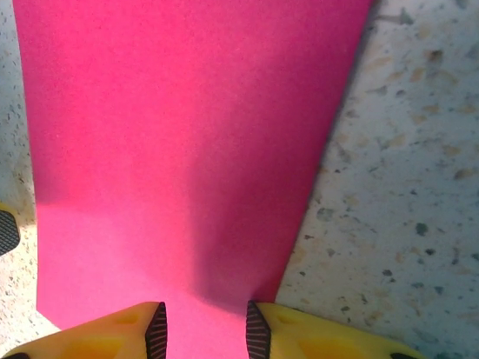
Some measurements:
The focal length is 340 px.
(1) What's the move from fingertips to the paper seen at (183,136), per gripper axis, in m? Number only. Positive means right and up and forward.
Solution: (-0.006, 0.047, 0.015)
